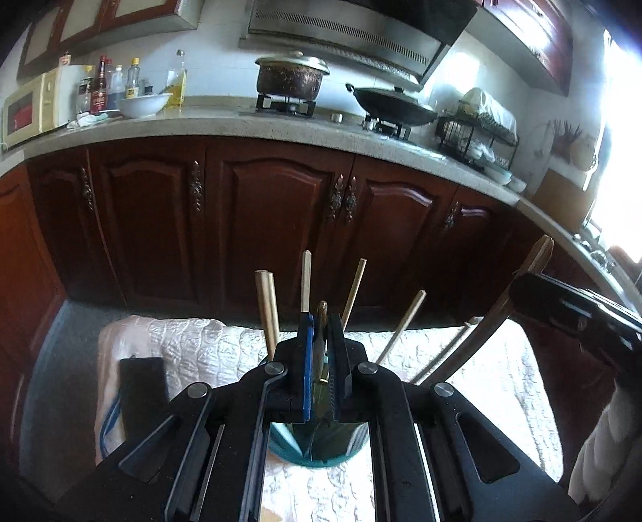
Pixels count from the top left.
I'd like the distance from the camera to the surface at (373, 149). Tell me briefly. The surface at (373, 149) is at a depth of 598 mm.
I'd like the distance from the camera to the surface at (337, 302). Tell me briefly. The surface at (337, 302) is at a depth of 984 mm.
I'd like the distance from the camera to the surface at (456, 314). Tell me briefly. The surface at (456, 314) is at a depth of 1168 mm.
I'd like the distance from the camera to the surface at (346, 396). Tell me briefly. The surface at (346, 396) is at a depth of 71 mm.
